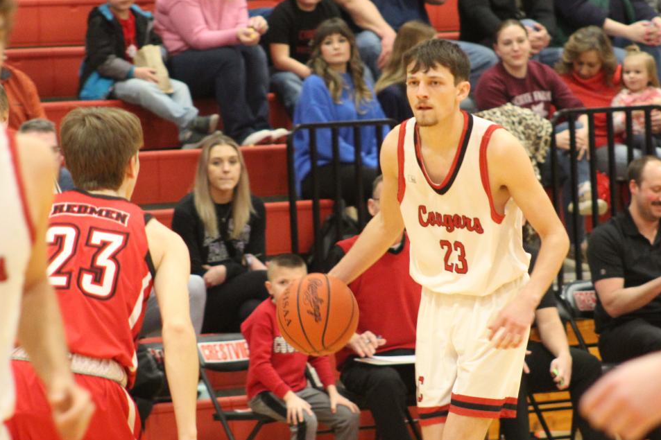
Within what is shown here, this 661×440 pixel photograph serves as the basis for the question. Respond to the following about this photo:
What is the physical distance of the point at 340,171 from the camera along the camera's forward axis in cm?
1501

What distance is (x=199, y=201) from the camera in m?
13.5

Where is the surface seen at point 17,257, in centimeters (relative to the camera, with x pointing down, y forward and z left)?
(8, 529, 71)

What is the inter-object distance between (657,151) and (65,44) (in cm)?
448

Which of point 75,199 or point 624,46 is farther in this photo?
point 624,46

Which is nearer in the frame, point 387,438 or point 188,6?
point 387,438

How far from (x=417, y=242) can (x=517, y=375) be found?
71 cm

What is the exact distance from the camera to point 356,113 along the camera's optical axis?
1528cm

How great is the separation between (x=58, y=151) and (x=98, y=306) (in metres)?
4.99

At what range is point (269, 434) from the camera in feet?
44.0

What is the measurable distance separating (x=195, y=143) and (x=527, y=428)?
12.9 ft

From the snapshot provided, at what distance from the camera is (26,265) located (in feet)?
17.9

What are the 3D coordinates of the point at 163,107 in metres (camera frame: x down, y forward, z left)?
(-0.74, 15.26, 1.09)

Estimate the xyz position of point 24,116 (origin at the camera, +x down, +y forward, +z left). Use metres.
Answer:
(-0.64, 14.40, 1.88)

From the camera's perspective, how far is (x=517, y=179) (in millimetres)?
9247

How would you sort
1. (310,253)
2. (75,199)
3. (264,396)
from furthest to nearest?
(310,253) > (264,396) > (75,199)

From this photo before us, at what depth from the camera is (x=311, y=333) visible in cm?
979

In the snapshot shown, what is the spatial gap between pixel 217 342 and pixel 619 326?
8.30 feet

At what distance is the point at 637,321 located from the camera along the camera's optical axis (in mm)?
13877

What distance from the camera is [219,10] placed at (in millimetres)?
15932

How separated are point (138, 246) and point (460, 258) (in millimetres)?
2323

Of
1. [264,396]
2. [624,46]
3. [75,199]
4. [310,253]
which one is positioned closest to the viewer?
[75,199]
